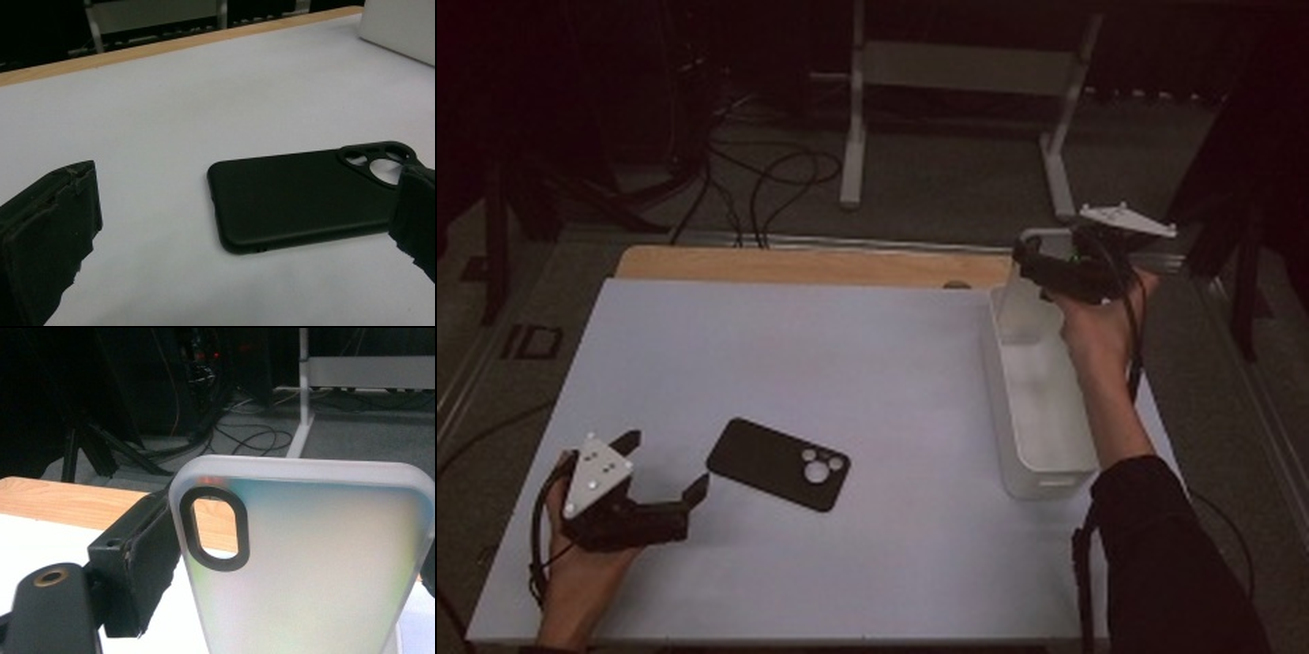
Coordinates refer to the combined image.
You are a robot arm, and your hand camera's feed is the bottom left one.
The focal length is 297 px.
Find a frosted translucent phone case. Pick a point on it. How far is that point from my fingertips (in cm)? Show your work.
Where the fingertips would meet: pixel (286, 507), depth ≈ 11.2 cm
Frosted translucent phone case: pixel (309, 559), depth ≈ 8.0 cm
Ahead = object depth - fingertip depth = 8.0 - 11.2 = -3.2 cm
Right of the fingertips ≈ 0.4 cm
Down from the fingertips ≈ 1.2 cm
Distance = √(ahead² + right² + down²) = √((-3.2)² + 0.4² + 1.2²) = 3.4 cm
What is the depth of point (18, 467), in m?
1.24
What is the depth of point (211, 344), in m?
1.81
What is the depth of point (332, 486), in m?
0.07
